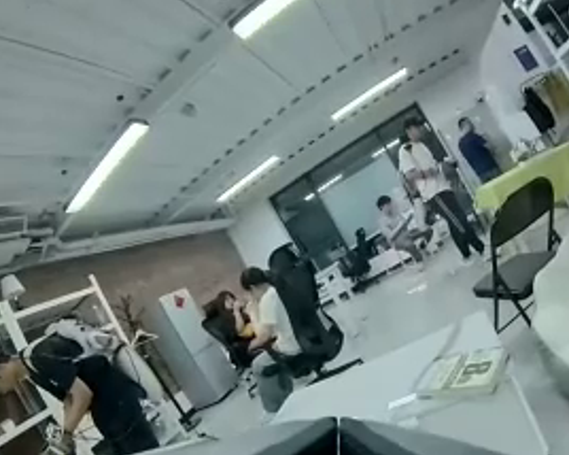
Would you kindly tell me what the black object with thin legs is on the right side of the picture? It is a black folding chair.
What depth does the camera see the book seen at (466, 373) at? 2.4 feet.
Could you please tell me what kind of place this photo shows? An indoor office or workspace
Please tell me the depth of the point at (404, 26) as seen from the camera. 11.8 feet.
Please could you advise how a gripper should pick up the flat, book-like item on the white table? Grip it gently by opposite edges and keep it level
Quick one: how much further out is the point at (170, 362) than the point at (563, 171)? 6.6 feet.
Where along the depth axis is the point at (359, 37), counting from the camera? 11.4 feet.
